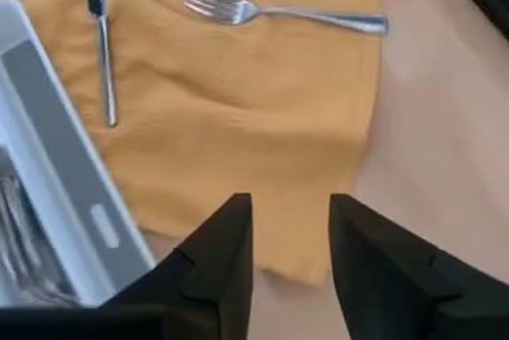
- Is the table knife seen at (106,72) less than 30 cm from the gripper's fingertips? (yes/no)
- no
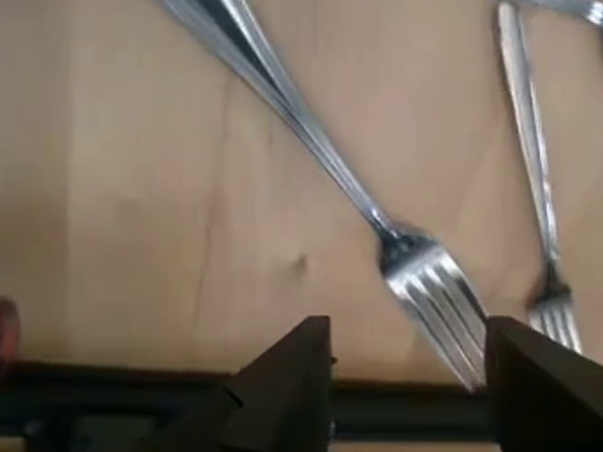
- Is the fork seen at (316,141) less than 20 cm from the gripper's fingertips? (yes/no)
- yes
